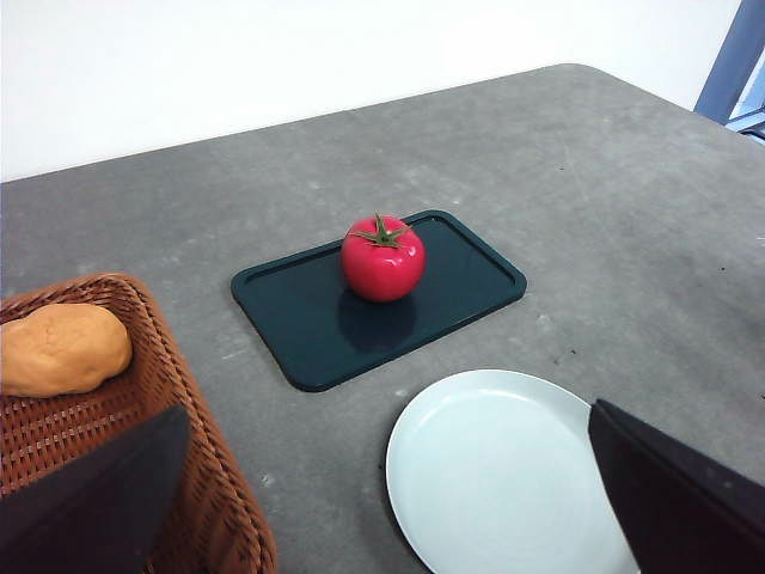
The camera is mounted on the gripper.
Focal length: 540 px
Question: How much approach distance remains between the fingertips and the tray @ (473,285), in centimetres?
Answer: 42cm or so.

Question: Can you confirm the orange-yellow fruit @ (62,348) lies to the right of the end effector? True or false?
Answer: false

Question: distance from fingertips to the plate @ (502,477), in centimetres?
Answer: My estimate: 31cm.

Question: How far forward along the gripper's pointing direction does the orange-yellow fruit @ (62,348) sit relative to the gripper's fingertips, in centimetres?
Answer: Close to 23cm.

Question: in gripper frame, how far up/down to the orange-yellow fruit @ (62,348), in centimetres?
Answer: You'd move 10cm down.

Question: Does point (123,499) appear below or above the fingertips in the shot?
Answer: Point (123,499) appears below the fingertips in the shot.

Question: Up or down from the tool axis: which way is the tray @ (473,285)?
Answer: It's down in the gripper's frame.

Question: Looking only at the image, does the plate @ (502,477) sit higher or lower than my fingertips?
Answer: In the image, the plate @ (502,477) appears lower than the fingertips.

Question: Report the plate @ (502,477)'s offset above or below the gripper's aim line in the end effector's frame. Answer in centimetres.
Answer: Move the gripper 20cm down.

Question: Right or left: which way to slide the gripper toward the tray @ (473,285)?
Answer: The tray @ (473,285)? right.

